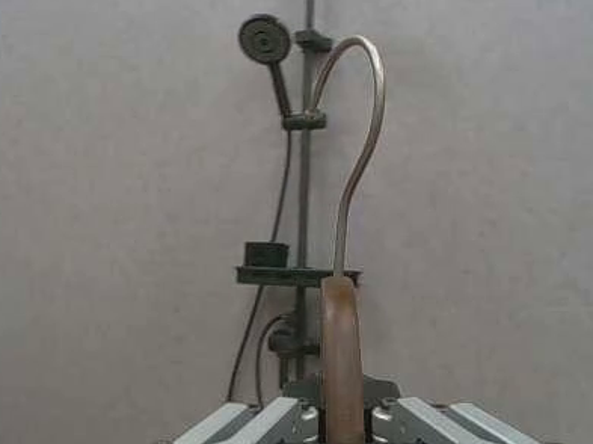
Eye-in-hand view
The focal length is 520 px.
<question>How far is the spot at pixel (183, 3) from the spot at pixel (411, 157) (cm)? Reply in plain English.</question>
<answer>About 81 cm.</answer>
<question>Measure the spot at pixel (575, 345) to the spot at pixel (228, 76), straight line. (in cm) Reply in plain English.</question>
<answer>It's about 108 cm.</answer>
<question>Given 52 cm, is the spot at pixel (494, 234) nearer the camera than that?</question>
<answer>No.</answer>
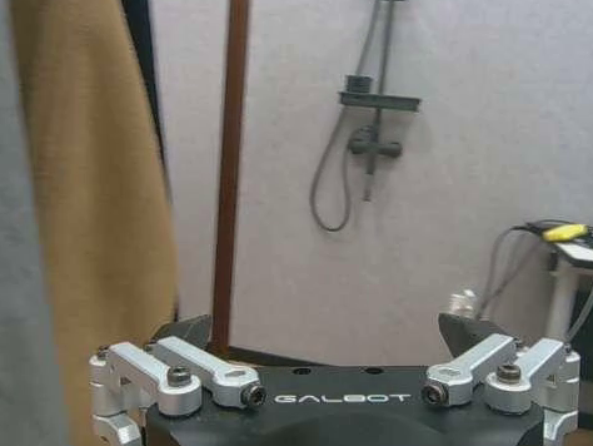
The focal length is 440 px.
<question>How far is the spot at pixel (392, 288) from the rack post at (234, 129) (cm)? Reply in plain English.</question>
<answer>About 101 cm.</answer>
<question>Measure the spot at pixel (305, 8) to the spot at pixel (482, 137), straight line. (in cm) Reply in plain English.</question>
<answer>It's about 82 cm.</answer>
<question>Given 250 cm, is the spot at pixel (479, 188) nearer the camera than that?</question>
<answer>Yes.</answer>
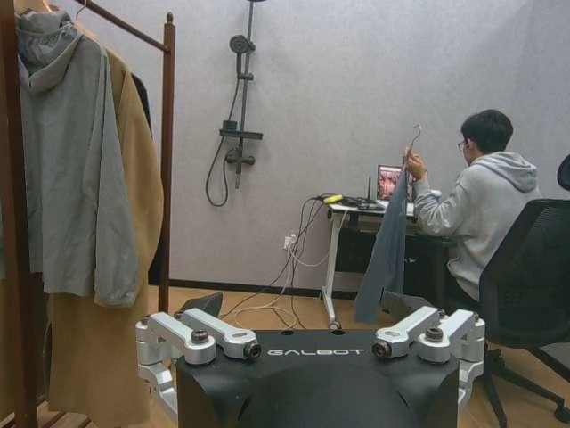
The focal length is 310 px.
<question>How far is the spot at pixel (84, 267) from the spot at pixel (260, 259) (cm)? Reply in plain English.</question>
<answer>About 158 cm.</answer>
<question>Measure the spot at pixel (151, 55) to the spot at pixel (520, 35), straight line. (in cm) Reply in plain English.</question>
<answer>It's about 250 cm.</answer>
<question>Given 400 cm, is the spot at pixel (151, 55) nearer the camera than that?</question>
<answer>Yes.</answer>
